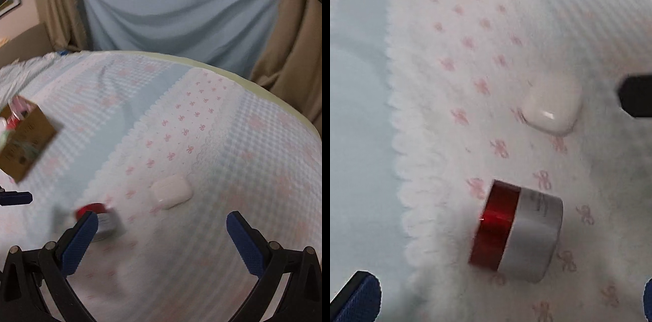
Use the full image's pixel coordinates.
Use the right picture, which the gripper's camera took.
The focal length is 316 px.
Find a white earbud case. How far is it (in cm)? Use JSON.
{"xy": [552, 106], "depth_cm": 24.6}
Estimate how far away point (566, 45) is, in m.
0.300
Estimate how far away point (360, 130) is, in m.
0.210
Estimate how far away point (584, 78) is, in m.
0.281
